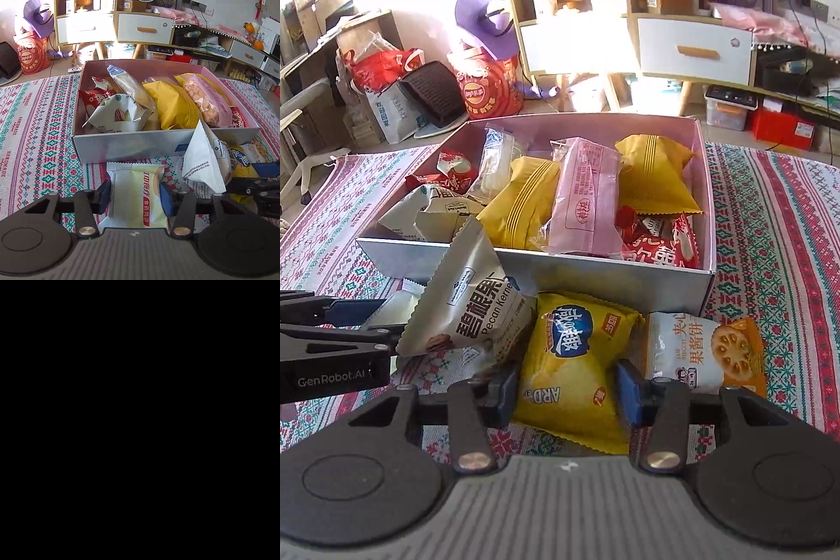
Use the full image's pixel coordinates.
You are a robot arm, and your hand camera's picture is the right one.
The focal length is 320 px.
Q: Tell me: the spot at pixel column 824, row 173 or the yellow bag at pixel column 571, row 366, which is nearer the camera?
A: Going with the yellow bag at pixel column 571, row 366.
Q: Guess how far the spot at pixel column 337, row 173 is from the lens.
A: Roughly 0.425 m.
Q: Of the spot at pixel column 415, row 381 and the spot at pixel column 446, row 210, which sits deeper in the scene?
A: I think the spot at pixel column 446, row 210.
Q: Is the spot at pixel column 409, row 503 further back in the scene than the spot at pixel column 673, row 27? Return a boolean.
A: False
Q: How far does the camera sit from the spot at pixel column 756, row 166?
A: Somewhere near 0.269 m.
Q: How far apart, point to point, are the spot at pixel column 673, row 27 and the yellow bag at pixel column 571, row 366?
A: That's roughly 1.037 m.
